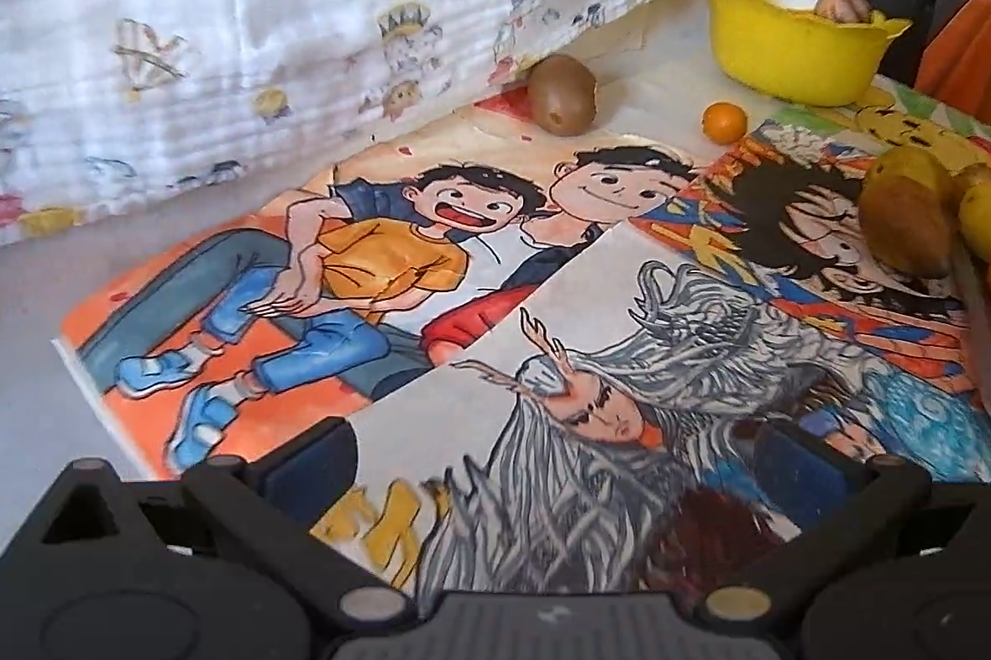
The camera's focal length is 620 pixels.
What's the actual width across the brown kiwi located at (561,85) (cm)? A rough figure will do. approximately 5cm
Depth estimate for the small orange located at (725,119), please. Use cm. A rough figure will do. approximately 45cm
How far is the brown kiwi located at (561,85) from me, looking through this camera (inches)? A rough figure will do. approximately 16in
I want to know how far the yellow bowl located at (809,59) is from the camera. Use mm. approximately 498mm
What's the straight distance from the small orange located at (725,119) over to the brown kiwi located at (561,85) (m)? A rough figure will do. approximately 0.13m
